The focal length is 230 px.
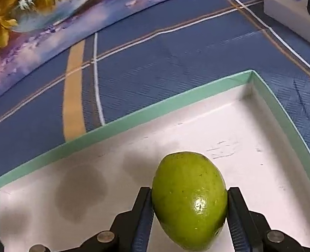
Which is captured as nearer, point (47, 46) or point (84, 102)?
point (84, 102)

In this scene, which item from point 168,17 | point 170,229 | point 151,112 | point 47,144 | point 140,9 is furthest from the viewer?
point 140,9

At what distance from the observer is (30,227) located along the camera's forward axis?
192 mm

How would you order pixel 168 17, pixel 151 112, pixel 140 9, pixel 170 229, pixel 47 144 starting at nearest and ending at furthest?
pixel 170 229
pixel 151 112
pixel 47 144
pixel 168 17
pixel 140 9

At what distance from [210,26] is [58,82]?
0.667 ft

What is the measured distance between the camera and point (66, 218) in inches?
7.28

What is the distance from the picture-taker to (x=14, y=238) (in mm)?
193

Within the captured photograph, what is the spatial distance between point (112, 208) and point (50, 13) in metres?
0.281

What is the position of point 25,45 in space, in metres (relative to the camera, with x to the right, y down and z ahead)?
(-0.206, -0.126, 0.306)

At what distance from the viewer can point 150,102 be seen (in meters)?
0.212

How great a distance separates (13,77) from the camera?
334 mm

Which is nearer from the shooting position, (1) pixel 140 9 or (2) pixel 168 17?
(2) pixel 168 17

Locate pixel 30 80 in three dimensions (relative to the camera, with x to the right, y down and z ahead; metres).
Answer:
(-0.201, -0.072, 0.325)

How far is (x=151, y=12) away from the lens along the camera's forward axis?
299mm

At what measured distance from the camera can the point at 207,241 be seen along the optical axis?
0.100 metres

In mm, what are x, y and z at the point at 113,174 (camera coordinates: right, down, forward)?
(-36, 41, 190)

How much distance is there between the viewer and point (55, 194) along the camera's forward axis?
0.201 m

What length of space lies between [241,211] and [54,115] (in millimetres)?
228

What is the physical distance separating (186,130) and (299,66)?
0.406 feet

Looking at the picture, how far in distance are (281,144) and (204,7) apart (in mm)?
210

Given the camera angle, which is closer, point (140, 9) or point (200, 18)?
point (200, 18)

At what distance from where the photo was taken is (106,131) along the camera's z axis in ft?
0.607

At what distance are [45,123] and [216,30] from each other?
22.3 centimetres
